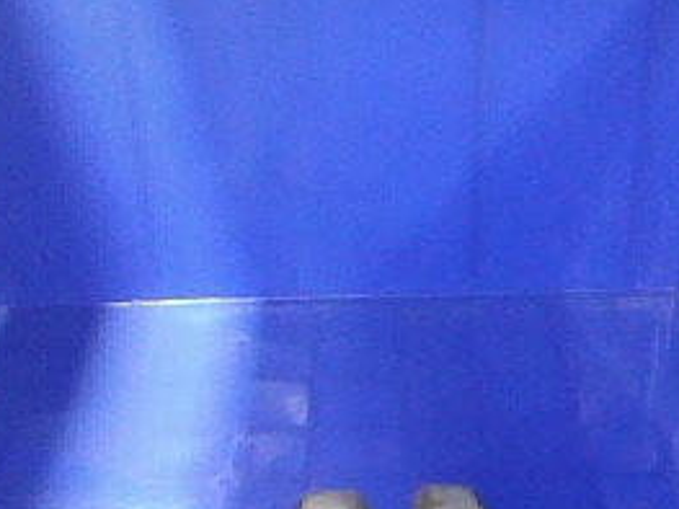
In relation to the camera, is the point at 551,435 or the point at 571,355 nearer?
the point at 551,435

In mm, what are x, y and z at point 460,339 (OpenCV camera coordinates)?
(49, 35, 516)

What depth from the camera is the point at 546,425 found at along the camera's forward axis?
0.47 metres

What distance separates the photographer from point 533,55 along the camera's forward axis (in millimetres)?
493

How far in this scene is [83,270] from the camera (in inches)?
21.35

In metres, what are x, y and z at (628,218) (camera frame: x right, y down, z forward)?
(0.119, -0.015, 0.525)

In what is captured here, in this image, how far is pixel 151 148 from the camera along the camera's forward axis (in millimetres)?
515

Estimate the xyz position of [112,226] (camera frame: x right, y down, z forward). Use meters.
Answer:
(-0.094, -0.012, 0.532)

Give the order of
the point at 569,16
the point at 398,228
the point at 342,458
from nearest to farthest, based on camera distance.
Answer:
1. the point at 342,458
2. the point at 569,16
3. the point at 398,228

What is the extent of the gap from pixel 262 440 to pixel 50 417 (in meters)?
0.08

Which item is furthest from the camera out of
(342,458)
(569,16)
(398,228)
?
(398,228)

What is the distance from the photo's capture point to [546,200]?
1.714ft

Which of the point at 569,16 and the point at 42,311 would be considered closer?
the point at 569,16

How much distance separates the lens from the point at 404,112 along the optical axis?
505 millimetres

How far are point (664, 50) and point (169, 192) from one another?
205 millimetres

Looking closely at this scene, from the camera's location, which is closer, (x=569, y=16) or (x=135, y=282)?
(x=569, y=16)

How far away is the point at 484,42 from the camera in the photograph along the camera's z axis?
1.610ft

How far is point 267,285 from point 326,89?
9.3cm

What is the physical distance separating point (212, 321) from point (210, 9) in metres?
0.13

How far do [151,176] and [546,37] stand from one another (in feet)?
0.55

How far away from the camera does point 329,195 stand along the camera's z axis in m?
0.52

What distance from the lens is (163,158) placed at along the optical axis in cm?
51.7

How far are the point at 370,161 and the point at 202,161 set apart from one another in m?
0.07
